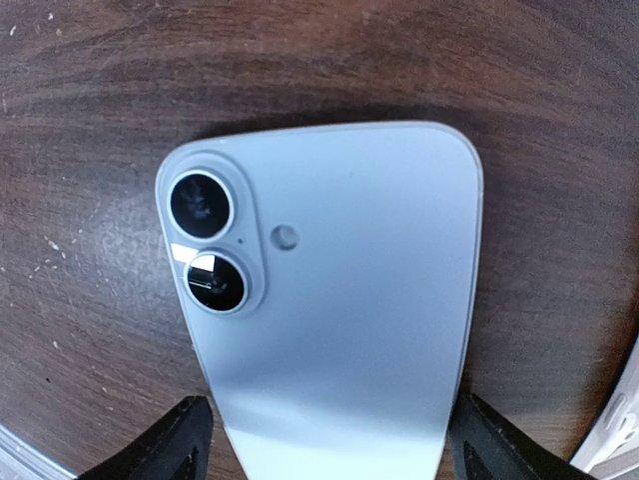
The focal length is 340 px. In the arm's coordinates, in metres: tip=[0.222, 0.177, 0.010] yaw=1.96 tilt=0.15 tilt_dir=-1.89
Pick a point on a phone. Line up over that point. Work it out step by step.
Phone: at (322, 244)
Spot straight below the gripper: (329, 419)
Gap right in the image ≈ 0.001 m
Gap up in the image ≈ 0.057 m
Image right, in the arm's axes = (cos(yaw), sin(yaw)) = (cos(1.96), sin(1.96)) = (-0.379, 0.925)
Image up, in the arm's axes = (-sin(yaw), cos(yaw)) = (-0.925, -0.379)
Move = gap right × image right + gap up × image up = 0.001 × (-0.379, 0.925) + 0.057 × (-0.925, -0.379) = (-0.053, -0.021) m
Goal = tip + move = (0.222, 0.177) + (-0.053, -0.021) = (0.169, 0.156) m
Length of the move = √((-0.053)² + (-0.021)²) = 0.057 m
Lined up before moving (within 0.02 m)? 0.057 ≥ 0.02, so no
